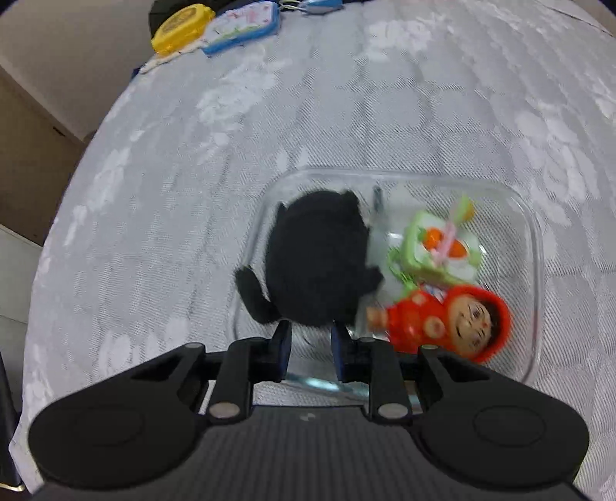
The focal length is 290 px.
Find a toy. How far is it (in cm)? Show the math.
Position in the image: (317, 275)
Endpoints: (236, 286), (366, 247)
Size in pixels = √((366 - 236)² + (286 - 247)²) = 136 px
Real size ≈ 8.1 cm
Depth = focal length · real size / size in pixels = 290 · 8.1 / 136 = 17.3 cm
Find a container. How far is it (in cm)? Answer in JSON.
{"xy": [505, 227], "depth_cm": 19.4}
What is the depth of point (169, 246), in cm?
27.1
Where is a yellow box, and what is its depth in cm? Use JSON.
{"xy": [169, 34], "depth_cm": 43.1}
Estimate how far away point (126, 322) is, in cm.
25.4
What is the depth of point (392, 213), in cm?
22.5
